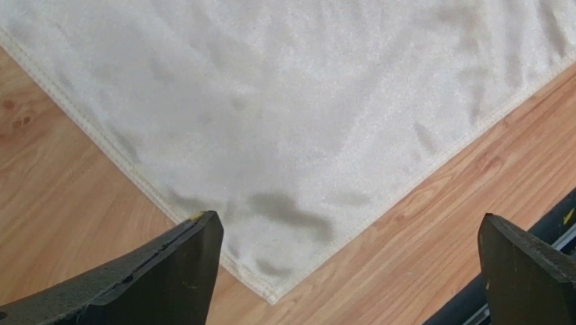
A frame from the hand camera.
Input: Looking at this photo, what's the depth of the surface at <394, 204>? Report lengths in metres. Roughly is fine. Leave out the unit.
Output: 0.32
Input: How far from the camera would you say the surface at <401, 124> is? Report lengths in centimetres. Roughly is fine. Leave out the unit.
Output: 31
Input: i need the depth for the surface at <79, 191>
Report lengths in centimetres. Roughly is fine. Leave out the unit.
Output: 31
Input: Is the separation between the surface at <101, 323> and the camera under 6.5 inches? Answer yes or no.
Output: yes
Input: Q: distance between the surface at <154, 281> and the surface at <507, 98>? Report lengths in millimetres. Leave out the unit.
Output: 276
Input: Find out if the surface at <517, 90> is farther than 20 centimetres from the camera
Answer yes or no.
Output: yes
